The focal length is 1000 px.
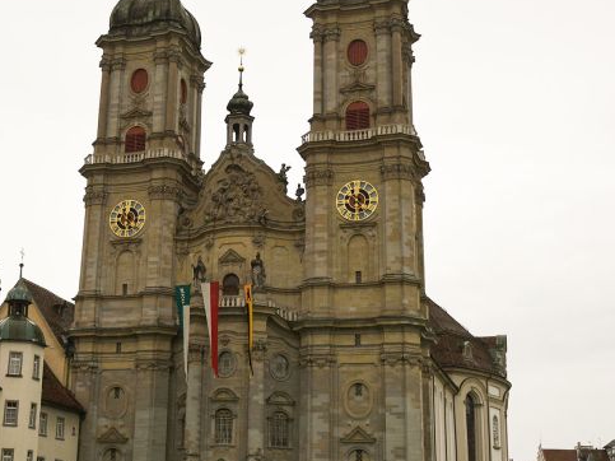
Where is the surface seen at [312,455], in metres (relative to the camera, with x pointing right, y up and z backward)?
(0.31, -14.07, -63.04)

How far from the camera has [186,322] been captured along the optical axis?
61.0 meters

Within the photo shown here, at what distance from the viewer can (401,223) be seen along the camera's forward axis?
216 feet

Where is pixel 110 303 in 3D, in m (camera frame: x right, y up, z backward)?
(-13.86, -5.14, -69.99)

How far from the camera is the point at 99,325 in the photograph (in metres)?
69.4

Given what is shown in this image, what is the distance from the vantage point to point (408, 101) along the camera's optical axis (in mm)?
71142

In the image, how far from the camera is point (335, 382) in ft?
211

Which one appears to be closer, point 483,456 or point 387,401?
point 387,401

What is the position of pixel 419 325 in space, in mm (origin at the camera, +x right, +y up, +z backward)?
(7083, -6007, -64118)

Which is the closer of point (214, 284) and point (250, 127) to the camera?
point (214, 284)

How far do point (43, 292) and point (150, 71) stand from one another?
19.0m

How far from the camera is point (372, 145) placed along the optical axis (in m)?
68.0

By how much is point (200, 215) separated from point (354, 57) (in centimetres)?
1573

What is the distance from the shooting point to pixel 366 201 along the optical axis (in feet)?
222

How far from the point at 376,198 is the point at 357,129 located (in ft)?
18.1

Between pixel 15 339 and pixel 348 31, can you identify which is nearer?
pixel 15 339

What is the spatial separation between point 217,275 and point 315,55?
17755mm

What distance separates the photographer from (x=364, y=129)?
2726 inches

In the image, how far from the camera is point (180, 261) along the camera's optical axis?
7059cm

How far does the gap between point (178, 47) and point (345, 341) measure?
85.5 ft

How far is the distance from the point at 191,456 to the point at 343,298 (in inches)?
554
